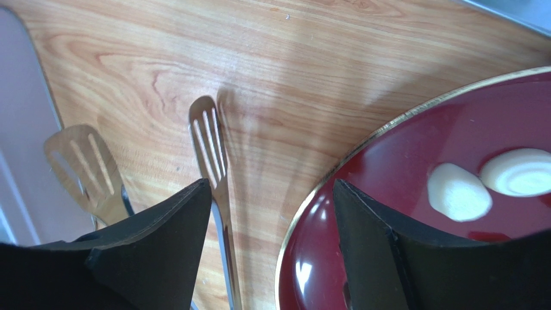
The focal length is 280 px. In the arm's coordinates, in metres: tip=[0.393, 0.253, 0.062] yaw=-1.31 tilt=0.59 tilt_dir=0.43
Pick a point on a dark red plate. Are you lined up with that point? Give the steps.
Dark red plate: at (487, 119)
Spot straight below the gripper: (278, 161)
Gap right in the image: about 0.121 m
Gap up in the image: about 0.031 m
Image right, in the arm's axes = (cos(yaw), sin(yaw)) = (cos(-1.31), sin(-1.31)) = (0.258, -0.966)
Image up, in the arm's axes = (-sin(yaw), cos(yaw)) = (0.966, 0.258)
Move = gap right * image right + gap up * image up = 0.121 * (0.258, -0.966) + 0.031 * (0.966, 0.258) = (0.061, -0.109) m
Goal = tip + move = (0.393, 0.253) + (0.061, -0.109) = (0.454, 0.144) m
Distance to move = sqrt(0.061^2 + (-0.109)^2) = 0.125 m
Lined up (within 0.02 m)? 0.125 >= 0.02, so no
